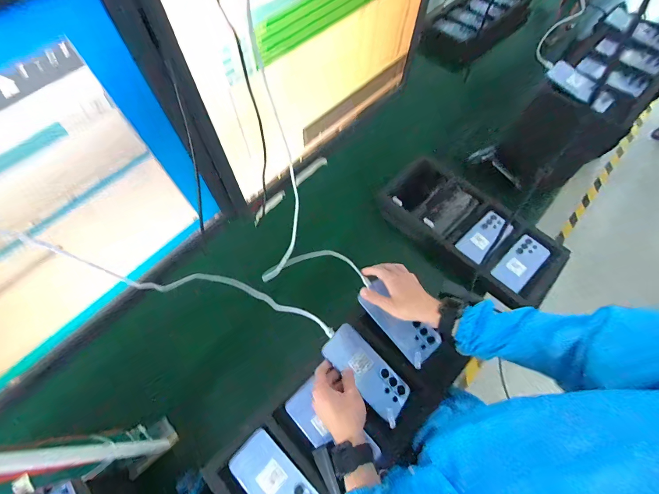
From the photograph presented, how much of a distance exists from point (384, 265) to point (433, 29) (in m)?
1.22

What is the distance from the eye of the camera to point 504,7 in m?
1.12

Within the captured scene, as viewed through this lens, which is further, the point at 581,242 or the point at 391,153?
the point at 581,242

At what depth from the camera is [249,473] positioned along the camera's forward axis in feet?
1.69

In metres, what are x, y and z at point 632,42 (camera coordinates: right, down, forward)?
(0.825, -0.557, 0.845)

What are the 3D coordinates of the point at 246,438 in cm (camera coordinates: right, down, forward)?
(-14.4, 33.3, 54.1)

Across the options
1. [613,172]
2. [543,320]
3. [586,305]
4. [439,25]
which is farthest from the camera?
[586,305]

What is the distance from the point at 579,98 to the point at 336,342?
884 mm

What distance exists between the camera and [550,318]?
15.87 inches

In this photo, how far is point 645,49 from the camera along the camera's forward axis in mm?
803

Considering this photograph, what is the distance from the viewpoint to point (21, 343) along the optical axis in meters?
0.30

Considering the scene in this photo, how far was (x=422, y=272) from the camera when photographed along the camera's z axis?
915 mm

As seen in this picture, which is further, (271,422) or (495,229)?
(495,229)

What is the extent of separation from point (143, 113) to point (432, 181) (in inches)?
32.17

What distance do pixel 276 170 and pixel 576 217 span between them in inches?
72.82

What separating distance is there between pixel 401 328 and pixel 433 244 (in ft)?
1.09

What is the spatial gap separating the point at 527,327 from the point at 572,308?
1.81m

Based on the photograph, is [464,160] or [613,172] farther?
[613,172]

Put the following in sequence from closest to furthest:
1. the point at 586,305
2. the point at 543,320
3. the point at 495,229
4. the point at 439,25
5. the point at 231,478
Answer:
the point at 543,320 < the point at 231,478 < the point at 495,229 < the point at 439,25 < the point at 586,305

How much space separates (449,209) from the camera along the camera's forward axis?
2.858ft

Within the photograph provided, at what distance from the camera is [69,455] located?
47.3 centimetres

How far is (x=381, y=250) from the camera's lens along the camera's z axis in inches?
38.44

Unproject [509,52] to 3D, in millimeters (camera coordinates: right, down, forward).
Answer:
(692, -748, 1196)
